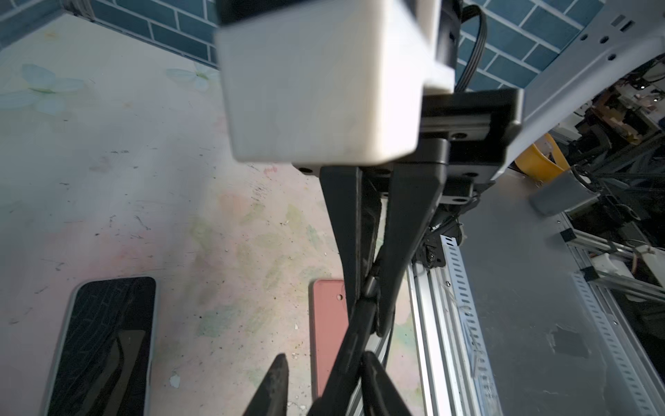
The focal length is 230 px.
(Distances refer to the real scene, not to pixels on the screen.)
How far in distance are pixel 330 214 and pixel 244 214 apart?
286 millimetres

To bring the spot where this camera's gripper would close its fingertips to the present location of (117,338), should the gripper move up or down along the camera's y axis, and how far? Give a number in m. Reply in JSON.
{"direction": "down", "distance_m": 0.055}

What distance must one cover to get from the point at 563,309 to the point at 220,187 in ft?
2.379

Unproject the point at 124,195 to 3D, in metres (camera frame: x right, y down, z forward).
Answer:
(-0.274, -0.042, 0.322)

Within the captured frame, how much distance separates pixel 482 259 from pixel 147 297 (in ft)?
1.907

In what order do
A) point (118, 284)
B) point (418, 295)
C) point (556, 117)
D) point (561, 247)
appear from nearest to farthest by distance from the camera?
point (118, 284) → point (556, 117) → point (418, 295) → point (561, 247)

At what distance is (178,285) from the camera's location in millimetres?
290

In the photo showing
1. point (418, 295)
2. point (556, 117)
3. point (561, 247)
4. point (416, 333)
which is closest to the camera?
point (556, 117)

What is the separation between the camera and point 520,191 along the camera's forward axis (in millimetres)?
686

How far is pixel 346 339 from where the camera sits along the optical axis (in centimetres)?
9.5

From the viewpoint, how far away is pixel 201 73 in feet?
1.637

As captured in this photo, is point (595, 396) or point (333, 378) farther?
point (595, 396)

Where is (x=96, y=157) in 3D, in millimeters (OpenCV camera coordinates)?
(-325, -95, 335)

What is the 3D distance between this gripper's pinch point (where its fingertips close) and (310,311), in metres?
0.240

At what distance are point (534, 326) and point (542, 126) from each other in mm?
361

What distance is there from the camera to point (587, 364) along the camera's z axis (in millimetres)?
443

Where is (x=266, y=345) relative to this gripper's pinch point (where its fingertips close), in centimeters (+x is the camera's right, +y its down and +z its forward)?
(-7.0, 8.5, 19.4)

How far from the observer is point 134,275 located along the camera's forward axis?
28.0 cm

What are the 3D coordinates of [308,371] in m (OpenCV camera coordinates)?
(-0.019, 0.166, 0.288)

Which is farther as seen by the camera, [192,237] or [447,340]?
[447,340]

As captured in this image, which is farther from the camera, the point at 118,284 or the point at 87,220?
the point at 87,220

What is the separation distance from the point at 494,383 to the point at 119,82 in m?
0.784

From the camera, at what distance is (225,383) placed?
0.258m

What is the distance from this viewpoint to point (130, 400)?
0.724ft

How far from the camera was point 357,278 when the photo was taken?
0.359 feet

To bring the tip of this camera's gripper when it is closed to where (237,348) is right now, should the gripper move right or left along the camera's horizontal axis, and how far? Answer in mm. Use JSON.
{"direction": "left", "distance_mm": 101}

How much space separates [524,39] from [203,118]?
2.230 feet
